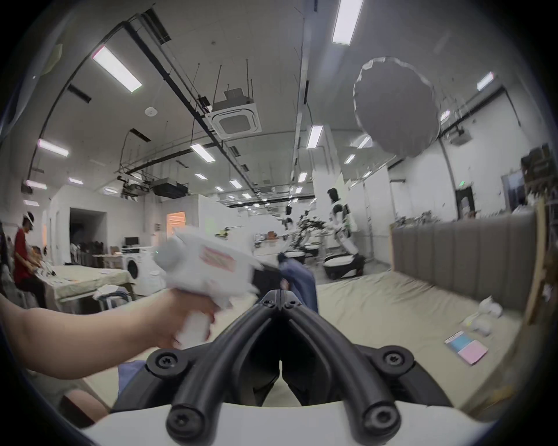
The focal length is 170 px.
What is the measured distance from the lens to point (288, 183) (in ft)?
31.167

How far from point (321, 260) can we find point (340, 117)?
5846mm

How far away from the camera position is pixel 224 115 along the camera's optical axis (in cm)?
278.9

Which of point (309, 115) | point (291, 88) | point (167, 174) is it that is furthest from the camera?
point (167, 174)

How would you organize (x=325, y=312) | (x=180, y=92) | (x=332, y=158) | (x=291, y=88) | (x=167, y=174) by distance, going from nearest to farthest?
(x=325, y=312), (x=180, y=92), (x=291, y=88), (x=332, y=158), (x=167, y=174)

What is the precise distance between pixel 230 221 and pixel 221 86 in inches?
257.40

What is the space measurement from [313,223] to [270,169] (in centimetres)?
755.4

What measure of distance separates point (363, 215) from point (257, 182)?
7.293 m

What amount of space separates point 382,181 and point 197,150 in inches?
186.99

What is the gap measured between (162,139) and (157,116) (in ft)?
4.960

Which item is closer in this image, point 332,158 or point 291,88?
point 291,88

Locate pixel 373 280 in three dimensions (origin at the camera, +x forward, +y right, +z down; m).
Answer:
(1.030, 0.688, 0.415)

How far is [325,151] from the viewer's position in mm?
6521

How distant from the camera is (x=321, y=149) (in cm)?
655.3

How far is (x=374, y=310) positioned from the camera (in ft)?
2.050

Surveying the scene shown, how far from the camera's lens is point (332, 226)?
2.611 m

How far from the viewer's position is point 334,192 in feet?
9.350

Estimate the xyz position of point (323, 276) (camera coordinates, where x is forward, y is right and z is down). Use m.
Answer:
(2.948, 0.833, 1.007)

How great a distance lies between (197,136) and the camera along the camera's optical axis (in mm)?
5820

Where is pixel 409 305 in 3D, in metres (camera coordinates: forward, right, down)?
(0.554, 0.616, 0.388)

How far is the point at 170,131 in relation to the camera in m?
5.083

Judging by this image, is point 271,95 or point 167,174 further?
point 167,174

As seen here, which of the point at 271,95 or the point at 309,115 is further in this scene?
the point at 309,115
